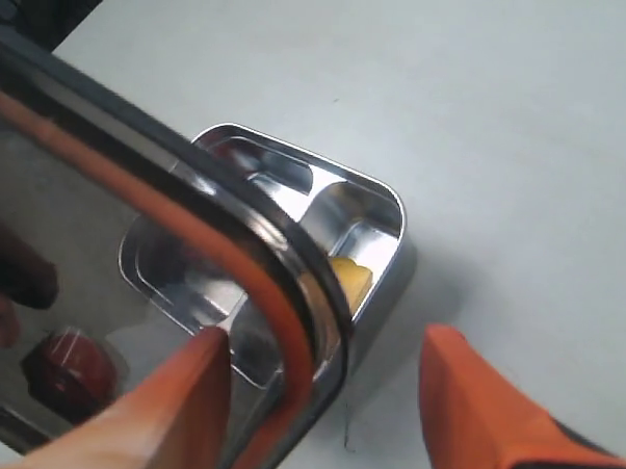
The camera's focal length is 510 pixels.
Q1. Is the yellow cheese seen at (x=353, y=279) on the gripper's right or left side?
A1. right

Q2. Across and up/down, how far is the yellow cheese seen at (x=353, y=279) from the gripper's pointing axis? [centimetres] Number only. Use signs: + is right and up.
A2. [1.8, -8.4]

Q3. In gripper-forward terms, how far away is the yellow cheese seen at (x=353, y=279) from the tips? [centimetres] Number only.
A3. 21.5

